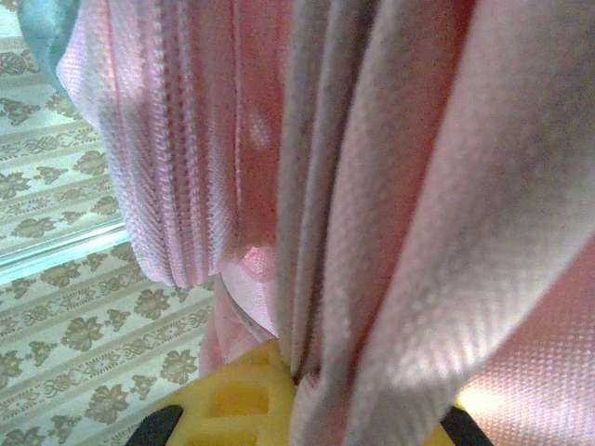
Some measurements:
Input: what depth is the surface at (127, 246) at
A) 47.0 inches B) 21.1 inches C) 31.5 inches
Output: C)
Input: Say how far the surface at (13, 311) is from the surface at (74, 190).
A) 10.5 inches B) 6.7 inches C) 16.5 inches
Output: A)
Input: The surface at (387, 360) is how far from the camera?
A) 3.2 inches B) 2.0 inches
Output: B)
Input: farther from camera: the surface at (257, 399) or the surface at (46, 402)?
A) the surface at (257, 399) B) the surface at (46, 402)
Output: B)
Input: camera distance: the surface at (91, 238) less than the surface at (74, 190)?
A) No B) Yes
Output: A)
